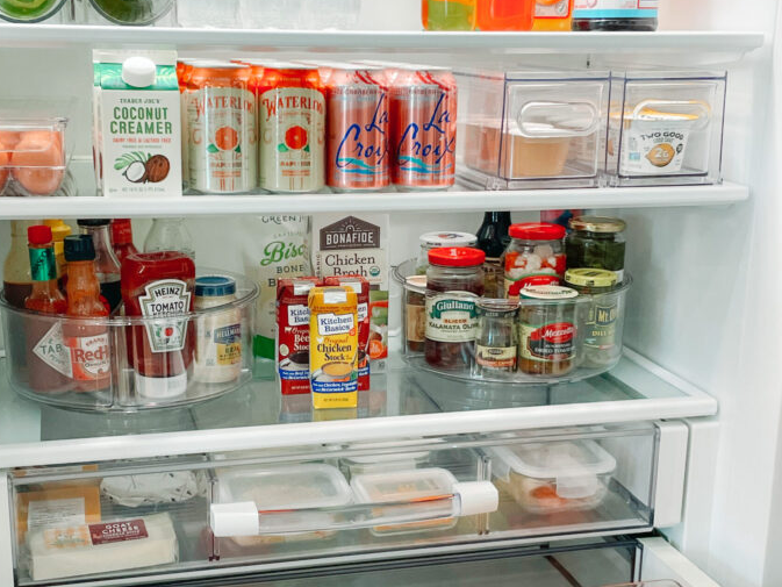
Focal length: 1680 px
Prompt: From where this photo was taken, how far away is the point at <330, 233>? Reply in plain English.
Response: The estimated depth of the point at <330, 233> from the camera is 6.2 feet.

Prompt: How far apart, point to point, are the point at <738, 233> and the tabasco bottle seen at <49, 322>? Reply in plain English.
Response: The 3D distance between the point at <738, 233> and the tabasco bottle seen at <49, 322> comes to 2.4 feet.

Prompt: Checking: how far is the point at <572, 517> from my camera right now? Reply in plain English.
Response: The estimated depth of the point at <572, 517> from the camera is 6.1 feet.

